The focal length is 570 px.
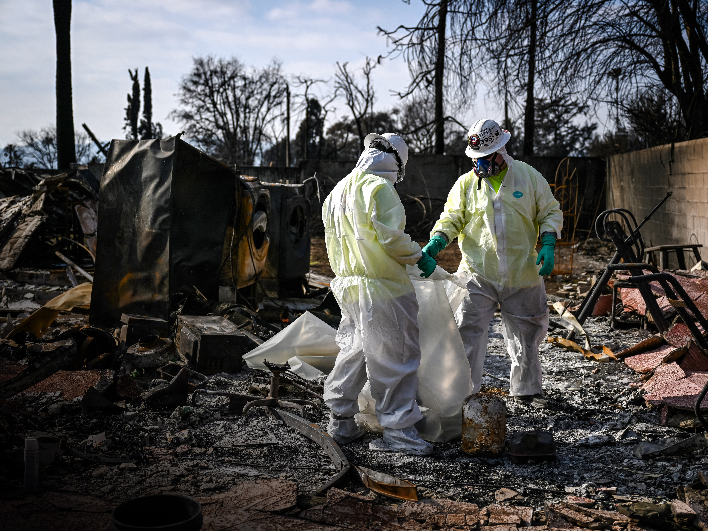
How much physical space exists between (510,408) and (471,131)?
1936mm

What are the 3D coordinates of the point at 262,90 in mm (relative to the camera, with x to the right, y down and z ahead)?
(-5089, -9685, 31752)

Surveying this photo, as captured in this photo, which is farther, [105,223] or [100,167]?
[100,167]

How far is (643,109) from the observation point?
9.86 m

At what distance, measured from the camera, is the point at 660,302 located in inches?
232

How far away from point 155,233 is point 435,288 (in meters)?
3.18

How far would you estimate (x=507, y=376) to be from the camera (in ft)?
15.7

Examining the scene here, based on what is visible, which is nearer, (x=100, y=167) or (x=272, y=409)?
(x=272, y=409)

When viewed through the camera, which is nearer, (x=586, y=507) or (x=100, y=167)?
(x=586, y=507)

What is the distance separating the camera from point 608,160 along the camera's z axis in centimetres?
1347

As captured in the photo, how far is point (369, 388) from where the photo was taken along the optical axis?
3526mm

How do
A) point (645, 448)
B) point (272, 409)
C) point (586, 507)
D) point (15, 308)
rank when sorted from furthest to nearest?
point (15, 308), point (272, 409), point (645, 448), point (586, 507)

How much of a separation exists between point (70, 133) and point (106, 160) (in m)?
11.2

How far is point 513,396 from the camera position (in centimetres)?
411

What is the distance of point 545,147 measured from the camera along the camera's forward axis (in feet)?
117

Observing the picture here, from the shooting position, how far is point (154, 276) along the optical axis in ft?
18.6

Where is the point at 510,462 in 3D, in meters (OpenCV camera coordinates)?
(0.86, 1.08, 3.10)

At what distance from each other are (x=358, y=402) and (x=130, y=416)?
1.45 metres

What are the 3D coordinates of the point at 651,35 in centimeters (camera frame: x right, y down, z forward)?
(454, -350, 858)

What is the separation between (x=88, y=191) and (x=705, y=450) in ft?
30.9

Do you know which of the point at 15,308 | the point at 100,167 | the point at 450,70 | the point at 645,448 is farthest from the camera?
the point at 100,167

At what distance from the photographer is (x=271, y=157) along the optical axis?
34.2 meters

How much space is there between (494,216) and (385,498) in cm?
199
